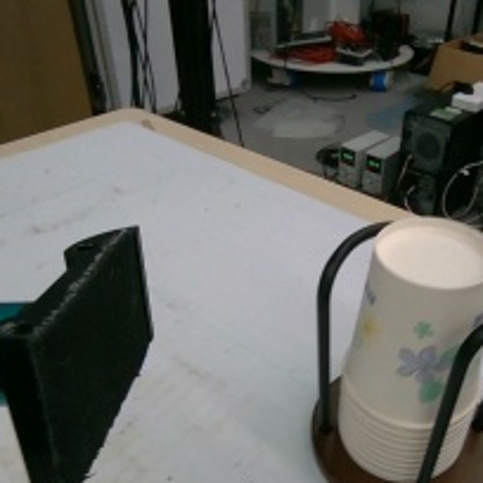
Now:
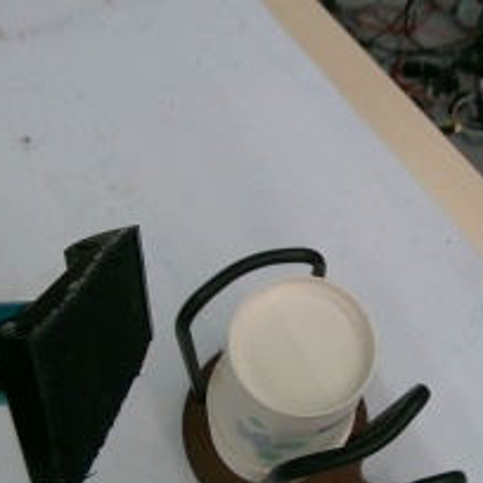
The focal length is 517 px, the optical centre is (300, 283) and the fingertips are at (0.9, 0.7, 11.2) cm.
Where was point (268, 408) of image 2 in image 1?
[432, 289]
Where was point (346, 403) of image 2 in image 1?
out of view
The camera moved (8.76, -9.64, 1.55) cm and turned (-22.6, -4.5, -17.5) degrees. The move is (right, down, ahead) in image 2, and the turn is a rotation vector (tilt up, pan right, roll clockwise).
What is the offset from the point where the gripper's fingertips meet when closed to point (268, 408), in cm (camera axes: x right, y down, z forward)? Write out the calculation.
Same point in image 1: (432, 289)
Lens distortion: small
Corrected for the turn = (432, 289) rotated by (22.6, 4.5, 17.5) degrees = (510, 127)
Disparity in y = 127 − 408 = -281 px
Pixels from centre = 127 − 283 = -156 px
Depth = (focal length × move down − pixels from centre × move ahead) / disparity = (517 × (-9.64) − (-156) × 1.55) / (-281) = (-4983.88 − (-241.8)) / (-281) = -4742.08 / (-281) = 16.9 cm
Right of the camera = (x − centre x) × depth / focal length = (268 − 300) × 16.9 / 517 = -1.0 cm
Down from the camera = (y − centre y) × depth / focal length = (408 − 283) × 16.9 / 517 = 4.1 cm
From the fingertips = (right, down, depth) − fingertips = (-1.0, 4.1, 16.9) − (0.9, 0.7, 11.2) = (-1.9, 3.4, 5.7) cm
Between the fingers? no
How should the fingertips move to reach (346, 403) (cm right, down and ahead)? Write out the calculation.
Same point in image 1: out of view, so can't triangulate
Depth ≈ 17.5 cm
Right of the camera = (x − centre x) × depth / focal length = (346 − 300) × 17.5 / 517 = 1.6 cm
Down from the camera = (y − centre y) × depth / focal length = (403 − 283) × 17.5 / 517 = 4.1 cm
From the fingertips = (right, down, depth) − fingertips = (1.6, 4.1, 17.5) − (0.9, 0.7, 11.2) = (0.7, 3.4, 6.3) cm
Between the fingers? no
